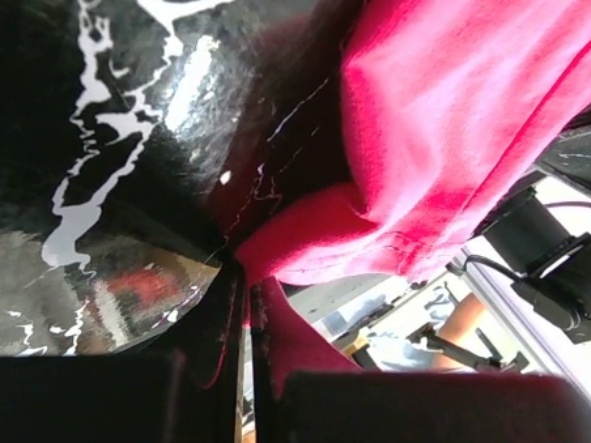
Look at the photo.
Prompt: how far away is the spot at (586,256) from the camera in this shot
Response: About 0.475 m from the camera.

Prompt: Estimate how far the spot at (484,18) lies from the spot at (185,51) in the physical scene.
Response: It's about 0.057 m.

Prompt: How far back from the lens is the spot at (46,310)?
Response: Looks like 0.097 m.

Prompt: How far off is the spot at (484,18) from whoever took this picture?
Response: Depth: 0.090 m.

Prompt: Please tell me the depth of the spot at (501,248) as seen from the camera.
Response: The spot at (501,248) sits about 0.520 m away.

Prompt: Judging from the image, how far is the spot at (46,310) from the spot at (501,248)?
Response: It comes to 0.492 m.

